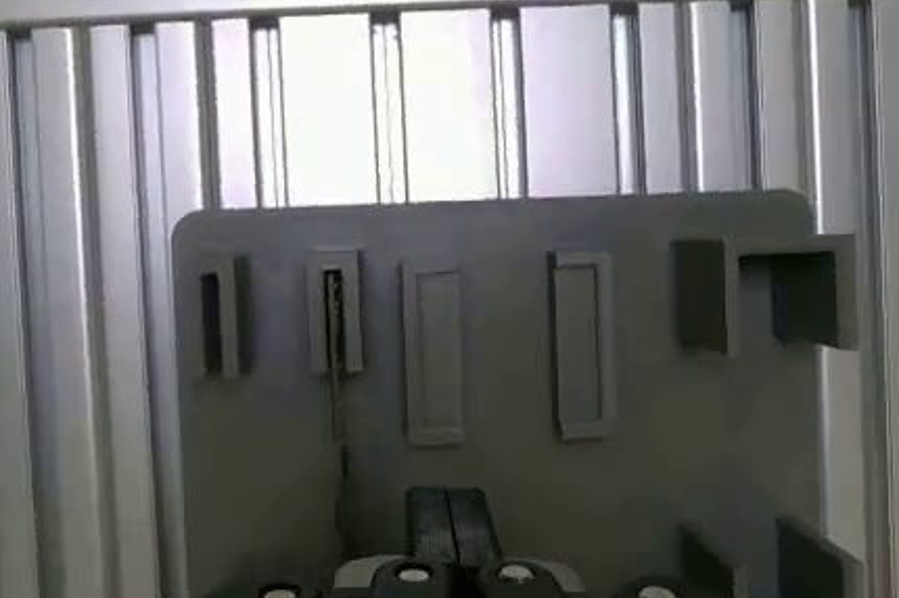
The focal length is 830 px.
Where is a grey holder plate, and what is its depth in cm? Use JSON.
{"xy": [596, 360], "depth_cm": 25.7}
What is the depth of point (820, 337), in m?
0.241
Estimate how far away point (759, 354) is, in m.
0.268
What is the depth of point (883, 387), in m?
0.275
